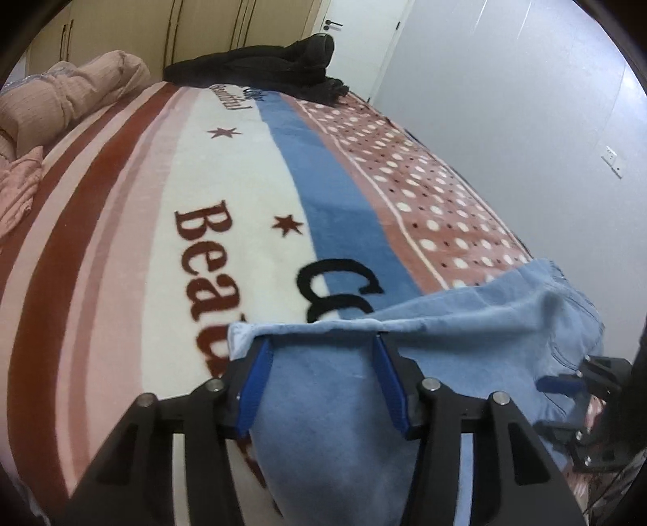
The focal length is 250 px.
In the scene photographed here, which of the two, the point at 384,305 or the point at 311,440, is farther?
the point at 384,305

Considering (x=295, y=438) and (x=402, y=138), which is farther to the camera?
(x=402, y=138)

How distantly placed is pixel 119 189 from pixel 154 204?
6.9 cm

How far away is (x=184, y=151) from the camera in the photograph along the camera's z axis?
256 mm

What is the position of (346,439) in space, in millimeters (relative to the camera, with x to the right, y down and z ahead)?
(11, 78, 97)

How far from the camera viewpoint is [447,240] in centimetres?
25.9

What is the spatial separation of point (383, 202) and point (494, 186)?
1.550 m

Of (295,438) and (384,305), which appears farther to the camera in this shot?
(384,305)

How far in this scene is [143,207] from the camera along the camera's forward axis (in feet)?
0.611

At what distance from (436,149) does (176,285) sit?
6.814 feet

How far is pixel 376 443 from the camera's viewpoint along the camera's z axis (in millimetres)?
97

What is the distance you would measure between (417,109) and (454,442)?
2364mm

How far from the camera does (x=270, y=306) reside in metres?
0.161

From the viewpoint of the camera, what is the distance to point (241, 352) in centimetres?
11.1

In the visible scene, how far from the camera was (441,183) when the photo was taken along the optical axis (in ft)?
1.219

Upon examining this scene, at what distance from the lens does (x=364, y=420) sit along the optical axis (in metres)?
0.105

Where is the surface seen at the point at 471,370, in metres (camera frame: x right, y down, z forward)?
(0.098, 0.065, 0.132)
